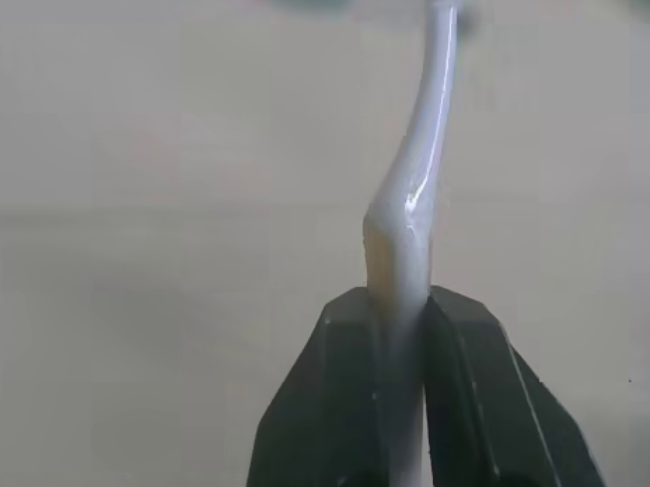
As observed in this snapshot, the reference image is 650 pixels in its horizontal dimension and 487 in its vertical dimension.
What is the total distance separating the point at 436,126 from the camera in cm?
9.8

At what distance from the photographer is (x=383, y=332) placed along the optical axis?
8.5 centimetres

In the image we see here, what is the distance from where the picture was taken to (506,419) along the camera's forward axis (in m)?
0.060

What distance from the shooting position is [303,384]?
0.066 meters

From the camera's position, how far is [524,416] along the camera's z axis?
0.061 metres

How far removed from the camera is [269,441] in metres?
0.062

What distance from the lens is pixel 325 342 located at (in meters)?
0.071

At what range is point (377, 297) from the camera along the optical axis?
86mm

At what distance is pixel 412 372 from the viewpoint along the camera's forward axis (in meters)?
0.084
